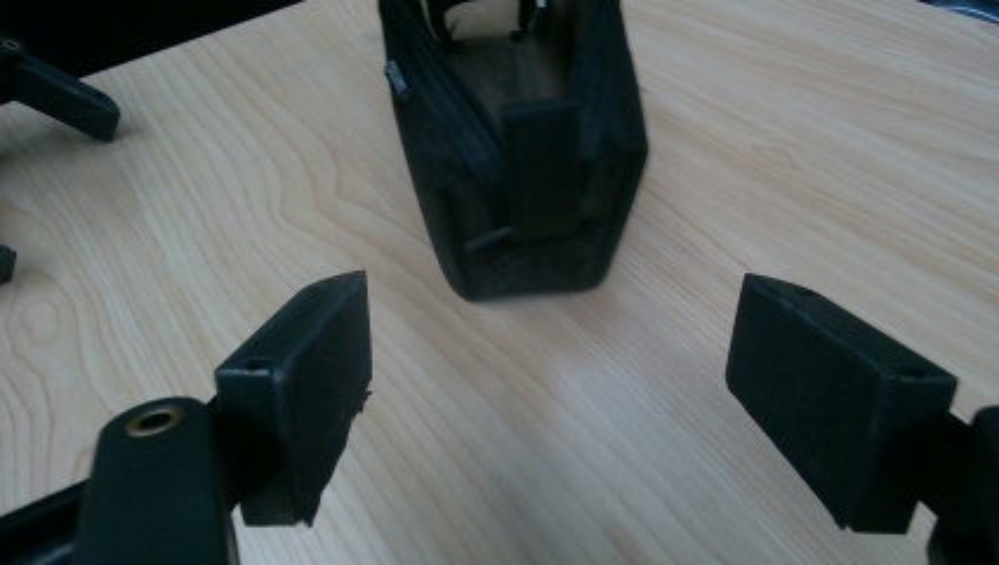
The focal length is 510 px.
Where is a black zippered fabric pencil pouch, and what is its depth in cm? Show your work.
Pixel: (519, 151)
Edges: (405, 154), (644, 127)
Size in pixels = sqrt((644 - 405)^2 + (154 - 127)^2) = 241 px
Physical size: about 6.9 cm
Depth = focal length * physical size / size in pixels = 510 * 6.9 / 241 = 14.6 cm
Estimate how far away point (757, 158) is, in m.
0.23
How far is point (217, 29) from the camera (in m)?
0.37
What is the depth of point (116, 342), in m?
0.18
